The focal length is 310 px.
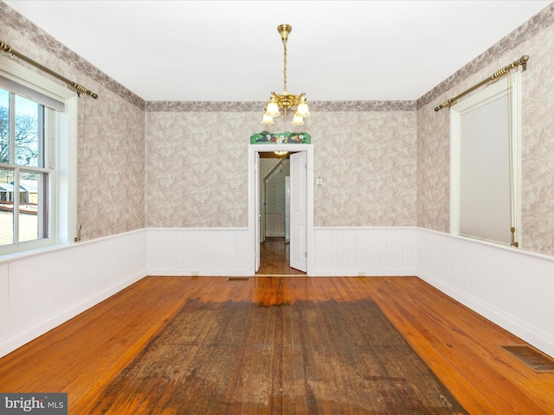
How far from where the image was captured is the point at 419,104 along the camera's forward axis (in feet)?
16.4

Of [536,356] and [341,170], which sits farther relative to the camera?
[341,170]

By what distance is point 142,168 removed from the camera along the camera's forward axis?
505 cm

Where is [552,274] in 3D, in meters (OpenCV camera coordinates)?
(2.25, 0.55, 2.56)

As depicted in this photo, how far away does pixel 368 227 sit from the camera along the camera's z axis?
5113 millimetres

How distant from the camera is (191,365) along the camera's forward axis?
2.35 metres

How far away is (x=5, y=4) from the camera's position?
8.43 ft

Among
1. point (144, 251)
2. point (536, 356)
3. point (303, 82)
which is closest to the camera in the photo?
point (536, 356)

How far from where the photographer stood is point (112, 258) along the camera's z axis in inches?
163

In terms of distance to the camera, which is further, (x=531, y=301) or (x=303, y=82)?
(x=303, y=82)

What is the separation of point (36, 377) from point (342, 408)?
82.0 inches

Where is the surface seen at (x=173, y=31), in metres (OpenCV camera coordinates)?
(-1.00, -1.69, 3.02)

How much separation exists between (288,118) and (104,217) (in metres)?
3.07

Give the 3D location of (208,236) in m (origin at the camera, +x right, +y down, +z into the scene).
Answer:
(-1.13, 0.48, 5.16)

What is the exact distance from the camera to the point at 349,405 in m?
1.89

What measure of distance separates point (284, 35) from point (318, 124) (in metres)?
2.26

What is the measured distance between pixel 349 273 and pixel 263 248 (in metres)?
3.26

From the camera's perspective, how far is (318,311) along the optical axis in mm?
3480

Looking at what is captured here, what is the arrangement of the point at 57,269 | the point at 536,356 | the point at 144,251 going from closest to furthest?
the point at 536,356 < the point at 57,269 < the point at 144,251

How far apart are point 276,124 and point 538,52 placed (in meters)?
3.31

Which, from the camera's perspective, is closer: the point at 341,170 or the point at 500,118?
the point at 500,118

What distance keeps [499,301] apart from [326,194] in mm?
2694

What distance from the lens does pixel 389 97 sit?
492cm
